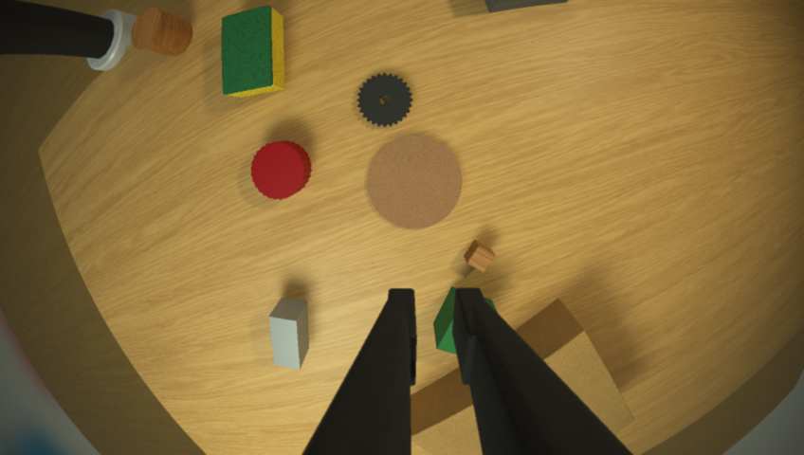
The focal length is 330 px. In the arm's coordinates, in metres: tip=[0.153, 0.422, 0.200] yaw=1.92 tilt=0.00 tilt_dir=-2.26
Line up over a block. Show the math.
Block: pixel (479, 256)
Where the gripper would land: (415, 189)
Gap right in the image ≈ 0.067 m
Gap up in the image ≈ -0.067 m
Image right, in the arm's axes = (cos(yaw), sin(yaw)) = (cos(1.92), sin(1.92)) = (-0.342, 0.940)
Image up, in the arm's axes = (-sin(yaw), cos(yaw)) = (-0.940, -0.342)
Move = gap right · image right + gap up · image up = 0.067 · (-0.342, 0.940) + (-0.067) · (-0.940, -0.342) = (0.040, 0.086) m
Target = tip + move = (0.153, 0.422) + (0.040, 0.086) = (0.193, 0.508) m
Distance to move = √(0.040² + 0.086²) = 0.095 m
Lined up before the move (within 0.02 m)? 0.095 ≥ 0.02, so no
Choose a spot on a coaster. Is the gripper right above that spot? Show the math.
Coaster: pixel (414, 182)
Where the gripper would land: (415, 189)
Gap right in the image ≈ -0.001 m
Gap up in the image ≈ 0.008 m
Image right, in the arm's axes = (cos(yaw), sin(yaw)) = (cos(1.92), sin(1.92)) = (-0.342, 0.940)
Image up, in the arm's axes = (-sin(yaw), cos(yaw)) = (-0.940, -0.342)
Move = gap right · image right + gap up · image up = -0.001 · (-0.342, 0.940) + 0.008 · (-0.940, -0.342) = (-0.007, -0.004) m
Target = tip + move = (0.153, 0.422) + (-0.007, -0.004) = (0.146, 0.418) m
Distance to move = √((-0.007)² + (-0.004)²) = 0.008 m
Lined up (within 0.02 m)? 0.008 < 0.02, so yes
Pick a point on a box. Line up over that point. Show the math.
Box: pixel (560, 350)
Where the gripper would land: (415, 189)
Gap right in the image ≈ 0.160 m
Gap up in the image ≈ -0.158 m
Image right, in the arm's axes = (cos(yaw), sin(yaw)) = (cos(1.92), sin(1.92)) = (-0.342, 0.940)
Image up, in the arm's axes = (-sin(yaw), cos(yaw)) = (-0.940, -0.342)
Move = gap right · image right + gap up · image up = 0.160 · (-0.342, 0.940) + (-0.158) · (-0.940, -0.342) = (0.094, 0.204) m
Target = tip + move = (0.153, 0.422) + (0.094, 0.204) = (0.247, 0.626) m
Distance to move = √(0.094² + 0.204²) = 0.225 m
Lined up before the move (within 0.02 m)? 0.225 ≥ 0.02, so no
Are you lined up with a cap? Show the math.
Cap: pixel (281, 169)
Where the gripper would land: (415, 189)
Gap right in the image ≈ -0.136 m
Gap up in the image ≈ 0.027 m
Image right, in the arm's axes = (cos(yaw), sin(yaw)) = (cos(1.92), sin(1.92)) = (-0.342, 0.940)
Image up, in the arm's axes = (-sin(yaw), cos(yaw)) = (-0.940, -0.342)
Move = gap right · image right + gap up · image up = -0.136 · (-0.342, 0.940) + 0.027 · (-0.940, -0.342) = (0.021, -0.137) m
Target = tip + move = (0.153, 0.422) + (0.021, -0.137) = (0.174, 0.285) m
Distance to move = √(0.021² + (-0.137)²) = 0.139 m
Lined up (within 0.02 m)? 0.139 ≥ 0.02, so no
